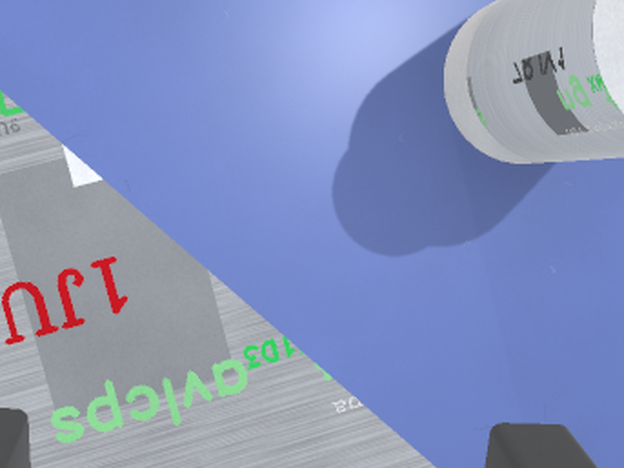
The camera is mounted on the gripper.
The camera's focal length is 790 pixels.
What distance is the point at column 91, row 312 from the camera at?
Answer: 0.204m, roughly.
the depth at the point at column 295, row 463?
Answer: Around 0.220m.
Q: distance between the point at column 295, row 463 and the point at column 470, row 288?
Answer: Looks like 0.069m.
